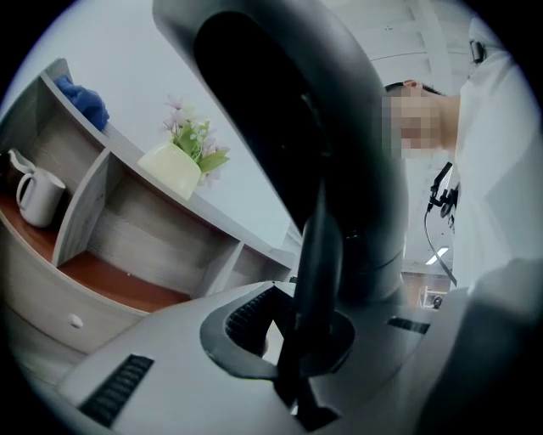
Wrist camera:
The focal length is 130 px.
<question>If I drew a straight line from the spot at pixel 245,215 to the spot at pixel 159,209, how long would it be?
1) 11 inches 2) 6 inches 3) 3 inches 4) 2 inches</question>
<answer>1) 11 inches</answer>
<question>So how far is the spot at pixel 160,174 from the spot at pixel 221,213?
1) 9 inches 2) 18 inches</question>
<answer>1) 9 inches</answer>
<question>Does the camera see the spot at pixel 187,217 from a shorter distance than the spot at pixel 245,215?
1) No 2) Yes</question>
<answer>2) Yes</answer>
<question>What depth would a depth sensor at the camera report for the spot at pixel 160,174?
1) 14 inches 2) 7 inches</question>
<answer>2) 7 inches</answer>
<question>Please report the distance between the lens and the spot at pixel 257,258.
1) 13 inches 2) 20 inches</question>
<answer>2) 20 inches</answer>
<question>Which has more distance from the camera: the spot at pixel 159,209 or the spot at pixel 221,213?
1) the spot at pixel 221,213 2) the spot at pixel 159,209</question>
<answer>1) the spot at pixel 221,213</answer>
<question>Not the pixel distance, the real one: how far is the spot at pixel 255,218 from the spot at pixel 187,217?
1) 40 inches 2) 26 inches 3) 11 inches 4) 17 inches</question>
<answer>3) 11 inches</answer>
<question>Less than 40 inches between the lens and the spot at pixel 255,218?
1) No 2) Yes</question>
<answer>2) Yes</answer>
